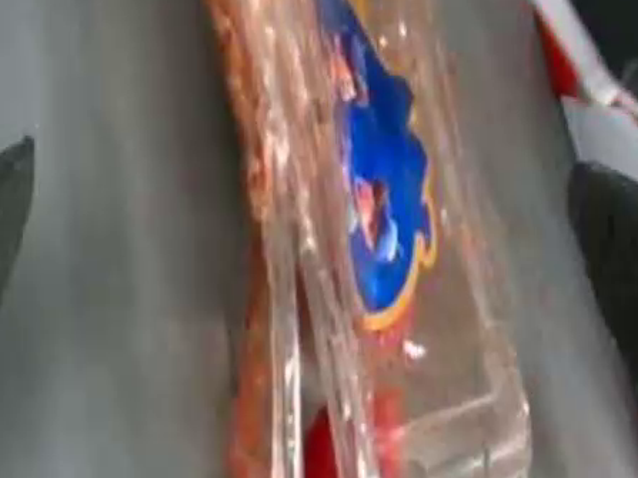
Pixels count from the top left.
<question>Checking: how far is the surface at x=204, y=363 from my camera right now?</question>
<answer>0.157 m, roughly.</answer>
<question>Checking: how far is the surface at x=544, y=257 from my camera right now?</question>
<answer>0.373 m, roughly.</answer>
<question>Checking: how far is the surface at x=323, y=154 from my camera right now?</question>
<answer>0.145 m, roughly.</answer>
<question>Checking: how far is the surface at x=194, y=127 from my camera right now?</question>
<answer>0.172 m, roughly.</answer>
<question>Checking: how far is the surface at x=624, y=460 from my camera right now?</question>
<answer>0.393 m, roughly.</answer>
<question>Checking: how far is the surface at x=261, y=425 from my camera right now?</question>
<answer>0.148 m, roughly.</answer>
